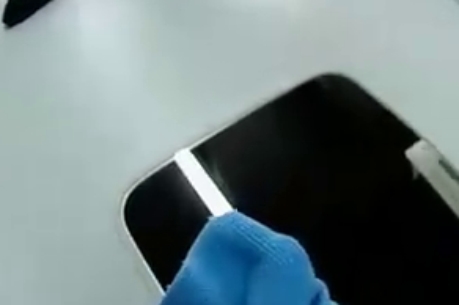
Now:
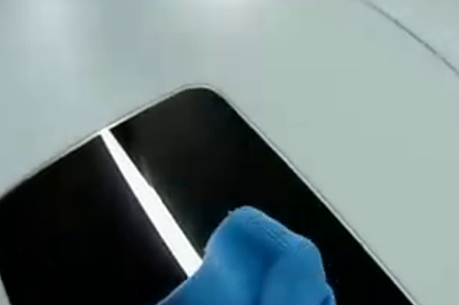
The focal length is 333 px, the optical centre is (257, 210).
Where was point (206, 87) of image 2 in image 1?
[325, 77]
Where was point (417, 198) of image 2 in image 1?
out of view
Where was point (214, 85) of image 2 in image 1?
[330, 76]
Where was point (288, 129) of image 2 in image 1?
[407, 117]
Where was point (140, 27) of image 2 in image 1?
[235, 20]
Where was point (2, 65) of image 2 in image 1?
[86, 61]
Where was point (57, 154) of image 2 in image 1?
[181, 146]
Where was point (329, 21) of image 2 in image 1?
[413, 12]
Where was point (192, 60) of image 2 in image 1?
[300, 51]
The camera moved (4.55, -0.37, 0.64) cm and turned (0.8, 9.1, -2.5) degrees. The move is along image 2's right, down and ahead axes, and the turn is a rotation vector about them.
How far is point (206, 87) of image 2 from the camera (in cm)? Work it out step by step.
Match in image 1: (325, 77)
Lens distortion: too large to triangulate
Depth by eye ~ 19.1 cm
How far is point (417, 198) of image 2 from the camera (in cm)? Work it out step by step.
Match in image 1: out of view, so can't triangulate
Depth by eye ~ 17.8 cm
